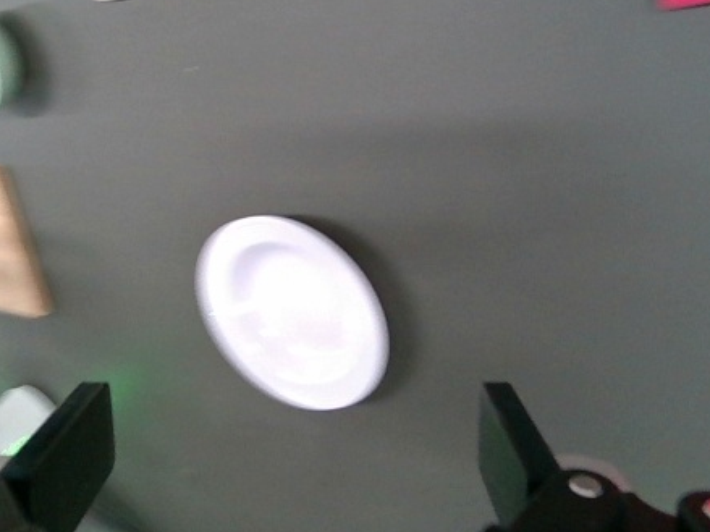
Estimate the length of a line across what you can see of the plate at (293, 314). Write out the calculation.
Real size ≈ 22.4 cm
Edge pixels: (213, 234), (371, 391)
Apparent size = sqrt((371 - 213)^2 + (391 - 234)^2) = 223 px
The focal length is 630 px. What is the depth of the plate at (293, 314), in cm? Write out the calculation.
Distance = focal length * real size / apparent size = 630 * 22.4 / 223 = 63.3 cm
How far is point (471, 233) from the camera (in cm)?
53.3
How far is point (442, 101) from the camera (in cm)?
50.7
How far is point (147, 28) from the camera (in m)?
0.650
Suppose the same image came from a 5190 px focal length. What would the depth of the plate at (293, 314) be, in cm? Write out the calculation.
Distance = focal length * real size / apparent size = 5190 * 22.4 / 223 = 521.3 cm
